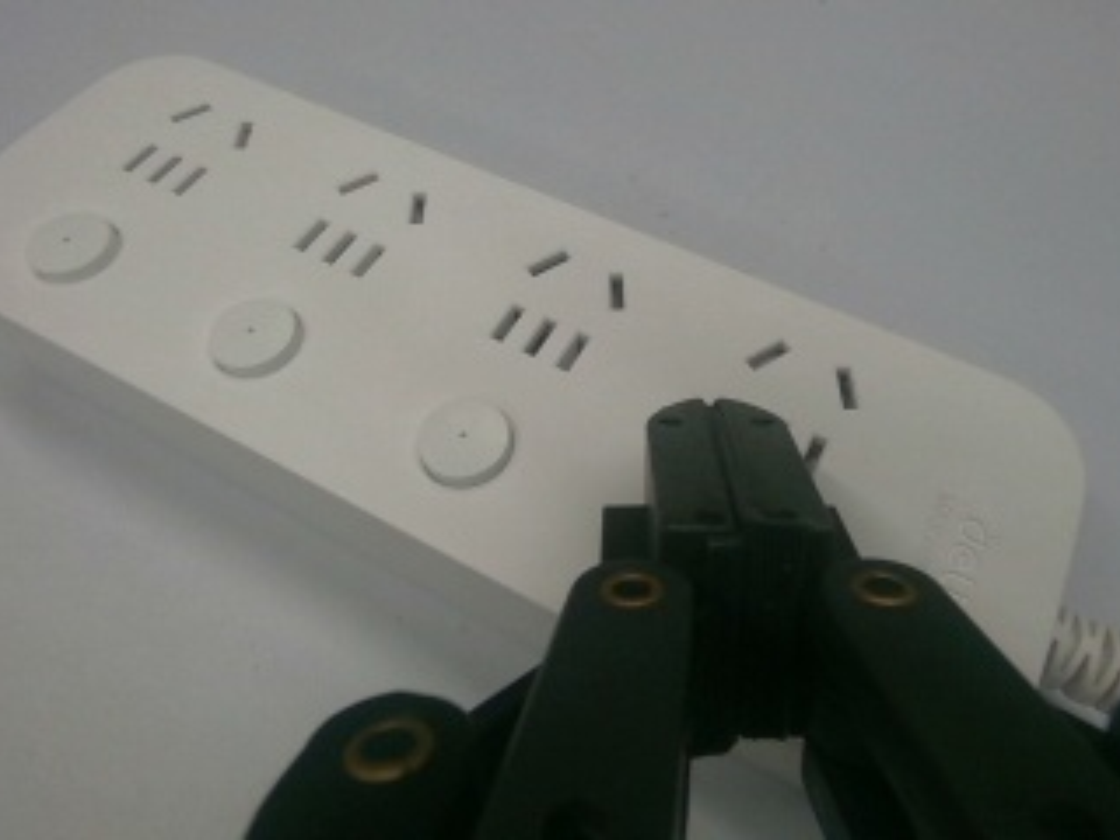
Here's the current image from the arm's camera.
For someone behind the camera facing the same way, is the white power strip on their left-hand side?

yes

Cropping away the half of the image with the white power strip, which half would be kept, left or right?

right

